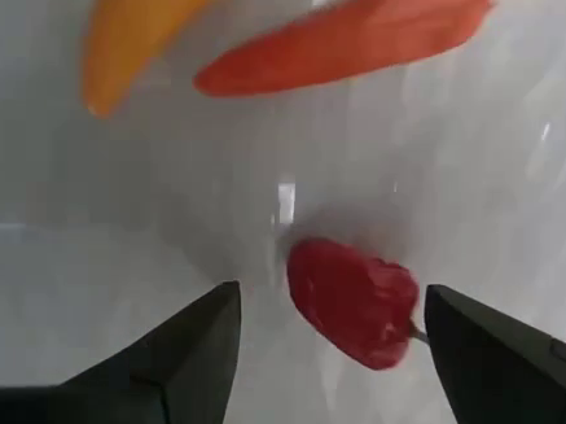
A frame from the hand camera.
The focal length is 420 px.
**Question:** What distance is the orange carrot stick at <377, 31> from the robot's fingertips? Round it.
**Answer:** 6 cm.

